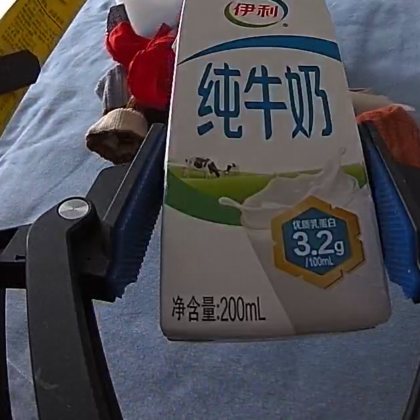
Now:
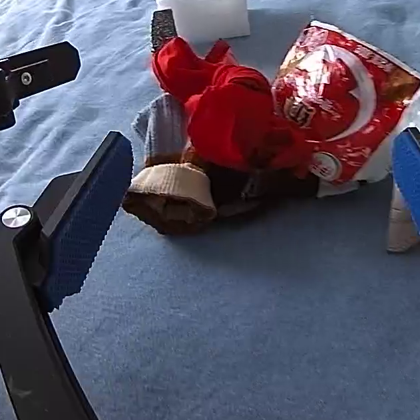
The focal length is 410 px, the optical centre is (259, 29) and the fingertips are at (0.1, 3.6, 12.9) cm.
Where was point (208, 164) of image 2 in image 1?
[148, 110]
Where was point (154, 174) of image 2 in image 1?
[107, 117]
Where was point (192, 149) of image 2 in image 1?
[135, 99]
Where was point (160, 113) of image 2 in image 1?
[113, 78]
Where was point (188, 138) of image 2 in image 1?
[132, 93]
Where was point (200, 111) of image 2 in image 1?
[144, 75]
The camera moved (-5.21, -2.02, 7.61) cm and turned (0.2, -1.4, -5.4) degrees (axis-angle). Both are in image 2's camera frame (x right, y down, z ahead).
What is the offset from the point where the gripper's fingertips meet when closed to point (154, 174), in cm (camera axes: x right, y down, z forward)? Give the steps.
Match in image 1: (107, 117)
Lens distortion: significant, but it mostly cancels in the depth
With the camera's turn undone = (107, 117) rotated by (-0.2, 1.4, 5.4) degrees = (111, 104)
Shift in y = 104 − 174 = -70 px
Pixels from centre = 104 − 29 = 75 px
Depth = (focal length × move down − pixels from centre × move ahead) ÷ shift = (410 × (-2.02) − 75 × 7.61) ÷ (-70) = (-828.2 − 570.75) ÷ (-70) = -1398.95 ÷ (-70) = 20.0 cm
Right of the camera ≈ -5.5 cm
Down from the camera ≈ 7.6 cm
From the fingertips = (right, down, depth) − fingertips = (-5.5, 7.6, 20.0) − (0.1, 3.6, 12.9) = (-5.6, 4.0, 7.1) cm
Would closing now pinch that exact spot? no
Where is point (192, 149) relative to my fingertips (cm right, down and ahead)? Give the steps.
Match in image 1: (135, 99)
Lens distortion: small
With the camera's turn undone = (135, 99) rotated by (-0.2, 1.4, 5.4) degrees = (140, 89)
Shift in y = 89 − 149 = -60 px
Pixels from centre = 89 − 29 = 60 px
Depth = (focal length × move down − pixels from centre × move ahead) ÷ shift = (410 × (-2.02) − 60 × 7.61) ÷ (-60) = (-828.2 − 456.6) ÷ (-60) = -1284.8 ÷ (-60) = 21.4 cm
Right of the camera ≈ -3.6 cm
Down from the camera ≈ 6.5 cm
From the fingertips = (right, down, depth) − fingertips = (-3.6, 6.5, 21.4) − (0.1, 3.6, 12.9) = (-3.7, 2.9, 8.5) cm
Would closing now pinch that exact spot? no
